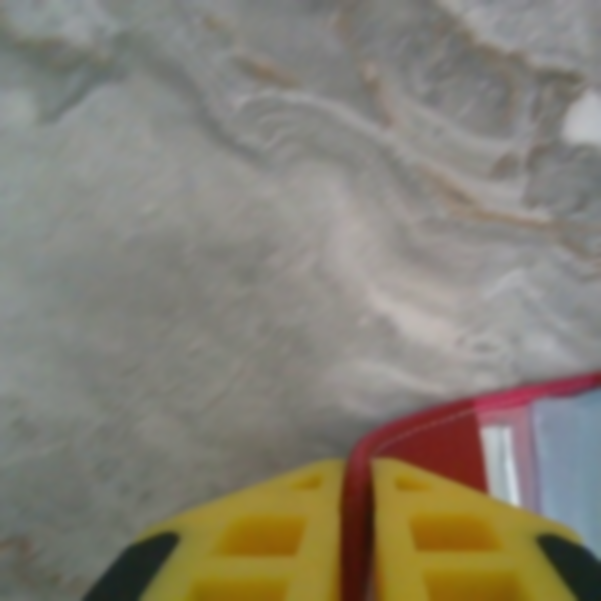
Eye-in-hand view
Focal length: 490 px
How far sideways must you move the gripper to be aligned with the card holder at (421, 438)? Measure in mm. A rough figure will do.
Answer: right by 15
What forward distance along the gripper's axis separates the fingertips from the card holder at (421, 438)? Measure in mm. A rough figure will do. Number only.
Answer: 24
